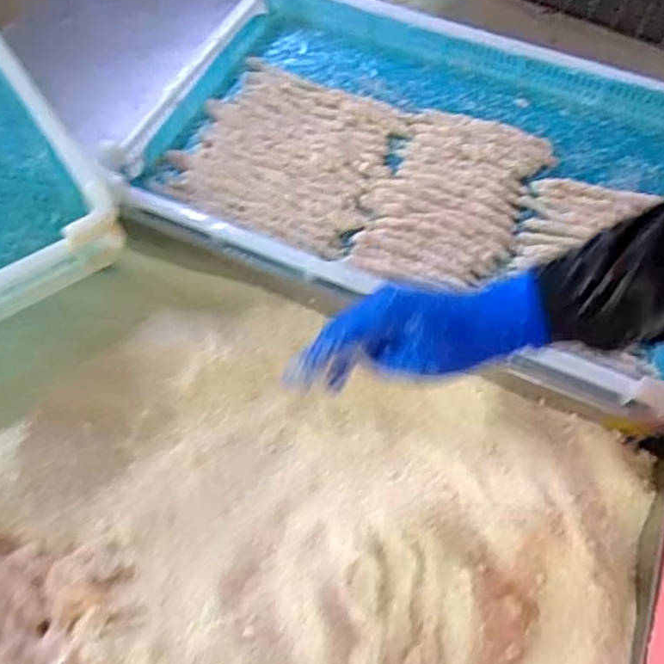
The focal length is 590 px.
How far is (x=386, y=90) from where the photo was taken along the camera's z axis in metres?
0.688

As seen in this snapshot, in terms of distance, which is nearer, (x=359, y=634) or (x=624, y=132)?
(x=359, y=634)

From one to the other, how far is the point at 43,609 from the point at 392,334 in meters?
0.338

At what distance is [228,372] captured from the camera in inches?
22.21

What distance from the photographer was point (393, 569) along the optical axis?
0.473 m

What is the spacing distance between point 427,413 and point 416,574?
14.0 centimetres

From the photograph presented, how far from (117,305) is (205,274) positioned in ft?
0.310

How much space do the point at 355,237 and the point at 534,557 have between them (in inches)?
12.80

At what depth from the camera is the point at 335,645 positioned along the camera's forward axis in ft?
1.484

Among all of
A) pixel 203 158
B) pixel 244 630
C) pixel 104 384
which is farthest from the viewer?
pixel 203 158

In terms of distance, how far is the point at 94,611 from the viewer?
1.510ft

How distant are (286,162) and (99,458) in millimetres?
344

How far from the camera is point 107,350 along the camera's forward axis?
0.577 m

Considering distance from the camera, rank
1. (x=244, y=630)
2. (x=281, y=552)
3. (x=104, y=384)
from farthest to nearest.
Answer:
1. (x=104, y=384)
2. (x=281, y=552)
3. (x=244, y=630)

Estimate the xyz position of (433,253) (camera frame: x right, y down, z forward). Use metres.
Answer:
(0.099, -0.077, 0.565)

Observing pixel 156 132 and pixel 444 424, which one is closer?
pixel 444 424

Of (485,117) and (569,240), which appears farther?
(485,117)

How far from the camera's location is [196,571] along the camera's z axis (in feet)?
1.605

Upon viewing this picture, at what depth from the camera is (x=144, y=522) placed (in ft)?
1.676

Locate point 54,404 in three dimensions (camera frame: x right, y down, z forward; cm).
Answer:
(-24.3, 6.3, 53.3)

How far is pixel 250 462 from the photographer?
555mm

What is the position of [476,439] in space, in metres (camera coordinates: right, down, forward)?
(0.130, 0.095, 0.525)

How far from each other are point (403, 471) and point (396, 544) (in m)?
0.064
